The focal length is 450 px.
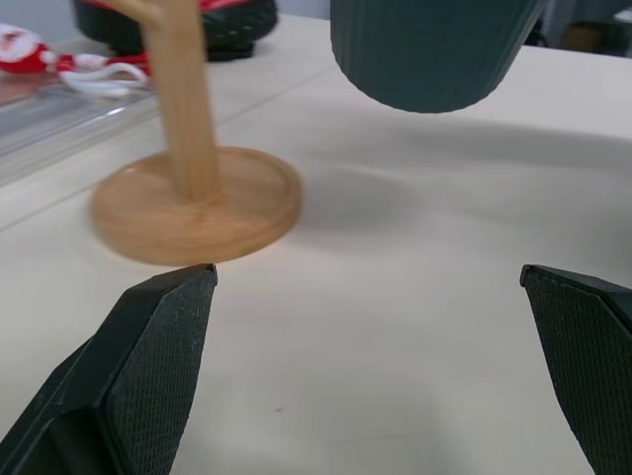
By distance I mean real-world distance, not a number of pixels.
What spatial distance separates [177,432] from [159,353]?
16mm

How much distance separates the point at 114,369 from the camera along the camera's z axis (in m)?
0.060

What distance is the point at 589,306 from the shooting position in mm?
76

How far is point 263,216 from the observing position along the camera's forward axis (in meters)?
0.279

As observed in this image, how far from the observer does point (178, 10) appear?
238mm

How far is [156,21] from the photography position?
0.233 m

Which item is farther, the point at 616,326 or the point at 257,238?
the point at 257,238

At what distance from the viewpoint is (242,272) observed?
24.9 centimetres

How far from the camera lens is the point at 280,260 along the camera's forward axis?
258 mm

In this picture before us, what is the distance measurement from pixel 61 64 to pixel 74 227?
0.919 feet

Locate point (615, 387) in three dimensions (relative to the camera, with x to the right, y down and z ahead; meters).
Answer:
(0.047, 0.023, 0.068)

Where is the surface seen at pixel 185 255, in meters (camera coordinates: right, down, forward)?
(-0.074, 0.011, 0.257)

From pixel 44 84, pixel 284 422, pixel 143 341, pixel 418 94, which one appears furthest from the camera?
pixel 44 84

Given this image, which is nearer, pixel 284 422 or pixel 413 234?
pixel 284 422

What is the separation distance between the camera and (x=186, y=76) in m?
0.258

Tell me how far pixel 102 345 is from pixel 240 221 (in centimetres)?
21.2
